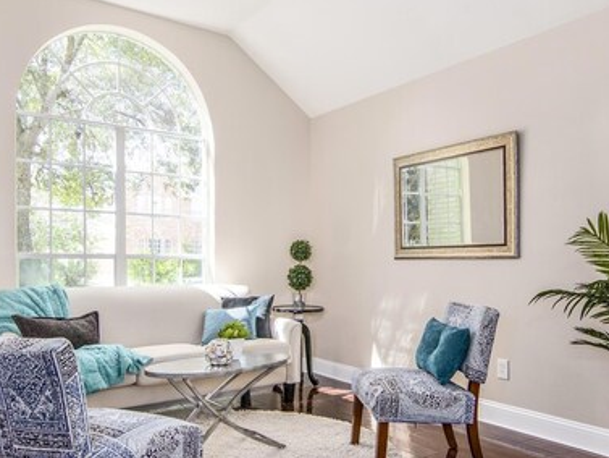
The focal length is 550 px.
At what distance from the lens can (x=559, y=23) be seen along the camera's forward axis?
11.1 feet

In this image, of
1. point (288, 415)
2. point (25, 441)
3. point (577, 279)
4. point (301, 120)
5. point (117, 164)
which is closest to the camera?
point (25, 441)

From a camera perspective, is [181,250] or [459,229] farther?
[181,250]

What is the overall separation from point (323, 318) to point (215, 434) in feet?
7.00

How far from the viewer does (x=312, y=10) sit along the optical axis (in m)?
4.45

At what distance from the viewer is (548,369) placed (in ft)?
10.8

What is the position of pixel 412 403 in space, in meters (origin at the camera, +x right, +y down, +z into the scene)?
(0.54, 0.87, 2.68)

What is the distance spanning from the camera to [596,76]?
317cm

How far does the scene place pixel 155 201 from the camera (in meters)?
4.89

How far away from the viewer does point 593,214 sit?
10.3 ft

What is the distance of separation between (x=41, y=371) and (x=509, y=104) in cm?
320

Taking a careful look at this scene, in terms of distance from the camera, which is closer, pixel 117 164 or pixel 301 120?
pixel 117 164

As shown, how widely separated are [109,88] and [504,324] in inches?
144

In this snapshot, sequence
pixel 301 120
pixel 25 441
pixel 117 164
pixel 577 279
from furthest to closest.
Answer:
pixel 301 120 > pixel 117 164 > pixel 577 279 > pixel 25 441

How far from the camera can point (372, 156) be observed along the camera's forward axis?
15.9ft

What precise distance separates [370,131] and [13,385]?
12.4 ft

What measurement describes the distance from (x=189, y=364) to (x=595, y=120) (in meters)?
2.71

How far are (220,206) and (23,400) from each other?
352cm

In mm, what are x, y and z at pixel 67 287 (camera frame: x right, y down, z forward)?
(-1844, 461, 4362)

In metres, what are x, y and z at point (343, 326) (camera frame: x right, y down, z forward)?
(0.37, 0.91, 5.07)

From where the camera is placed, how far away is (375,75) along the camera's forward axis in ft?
15.3

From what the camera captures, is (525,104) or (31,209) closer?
(525,104)

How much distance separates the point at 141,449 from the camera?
6.08ft
